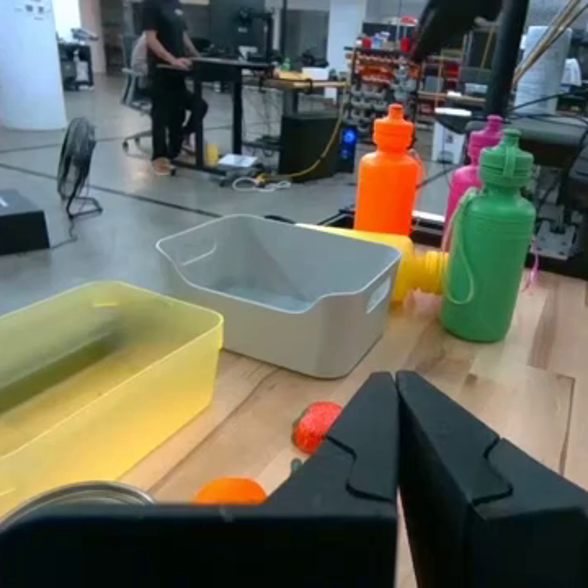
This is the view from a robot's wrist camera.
Q: If the robot picked up the shallow yellow translucent plastic bin at (25, 407), which horizontal direction would it need to carry it to reach the green plastic squeeze bottle?
A. right B. left
A: A
Q: Which vertical image direction gets the gripper out of the way of the shallow yellow translucent plastic bin at (25, 407)?
A. up B. down
A: A
Q: If you start at the shallow yellow translucent plastic bin at (25, 407) and move toward the green plastic squeeze bottle in the picture, do you go down or up?
A. up B. down
A: A
